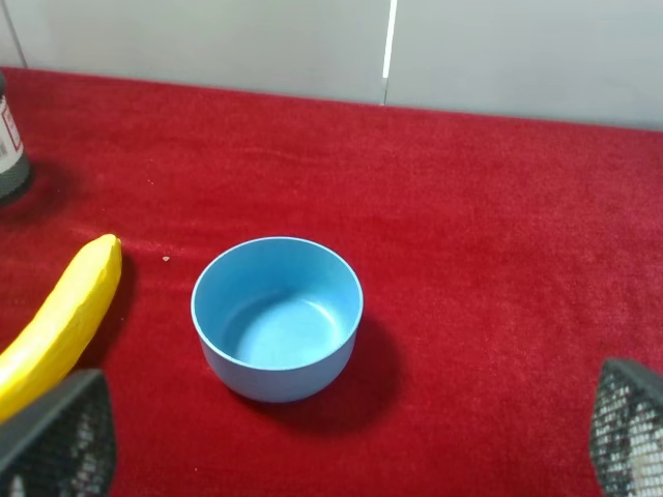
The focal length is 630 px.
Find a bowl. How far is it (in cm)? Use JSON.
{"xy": [277, 302], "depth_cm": 45.9}
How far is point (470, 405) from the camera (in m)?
0.419
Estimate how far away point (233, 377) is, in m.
0.378
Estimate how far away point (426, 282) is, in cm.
49.5
